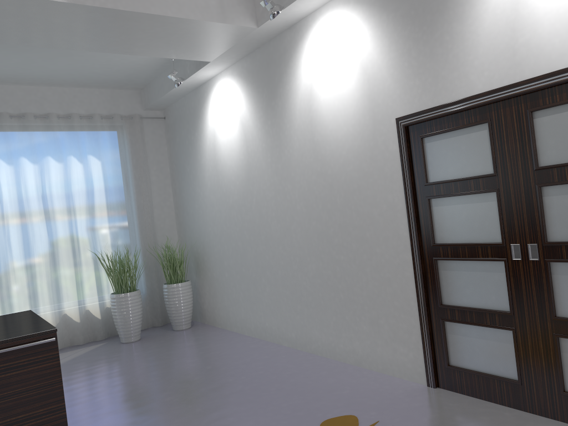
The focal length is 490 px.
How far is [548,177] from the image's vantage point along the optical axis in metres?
2.88

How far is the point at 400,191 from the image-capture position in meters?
3.79

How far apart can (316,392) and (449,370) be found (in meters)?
1.03

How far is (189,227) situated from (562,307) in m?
5.20

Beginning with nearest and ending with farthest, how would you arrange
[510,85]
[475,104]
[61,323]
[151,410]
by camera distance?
[510,85] → [475,104] → [151,410] → [61,323]

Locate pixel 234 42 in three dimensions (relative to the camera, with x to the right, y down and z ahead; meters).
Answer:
(-0.49, -1.71, 4.94)

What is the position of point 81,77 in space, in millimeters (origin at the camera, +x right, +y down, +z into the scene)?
(-2647, -1764, 6423)

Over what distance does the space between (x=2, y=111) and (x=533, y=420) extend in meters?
6.62

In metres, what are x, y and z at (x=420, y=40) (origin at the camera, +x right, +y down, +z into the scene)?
(0.97, -1.23, 3.50)

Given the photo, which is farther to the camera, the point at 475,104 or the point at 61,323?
the point at 61,323

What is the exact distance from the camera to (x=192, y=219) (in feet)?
23.0

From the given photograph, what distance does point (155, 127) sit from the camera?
7.44m

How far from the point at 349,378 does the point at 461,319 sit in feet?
3.78

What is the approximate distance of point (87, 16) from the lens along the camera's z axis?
3.96 meters

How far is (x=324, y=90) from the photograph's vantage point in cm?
440

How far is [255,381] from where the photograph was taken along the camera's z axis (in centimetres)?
433

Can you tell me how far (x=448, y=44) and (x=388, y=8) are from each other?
652 millimetres

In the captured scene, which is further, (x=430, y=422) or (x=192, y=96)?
(x=192, y=96)

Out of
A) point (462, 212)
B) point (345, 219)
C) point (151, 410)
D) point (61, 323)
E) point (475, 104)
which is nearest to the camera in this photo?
point (475, 104)

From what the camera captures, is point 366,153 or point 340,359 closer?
point 366,153

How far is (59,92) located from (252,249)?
11.6 feet

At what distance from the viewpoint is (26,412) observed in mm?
3188

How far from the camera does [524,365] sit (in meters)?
3.12
